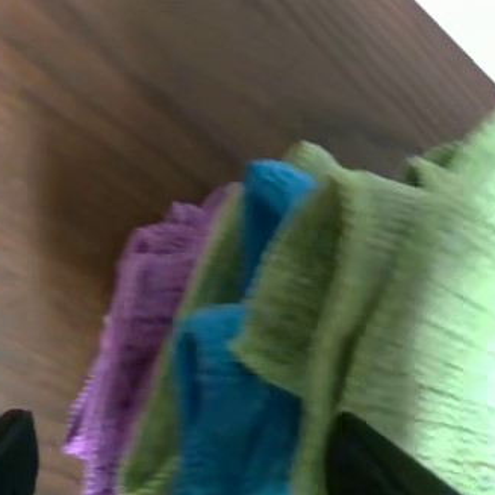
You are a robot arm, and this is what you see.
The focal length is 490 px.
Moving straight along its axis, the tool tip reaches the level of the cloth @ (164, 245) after 3.4 inches.
